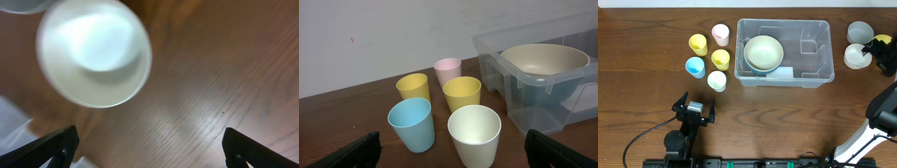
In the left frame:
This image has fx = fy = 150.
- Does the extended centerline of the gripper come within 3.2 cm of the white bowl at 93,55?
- No.
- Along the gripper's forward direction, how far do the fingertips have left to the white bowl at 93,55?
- About 12.8 cm.
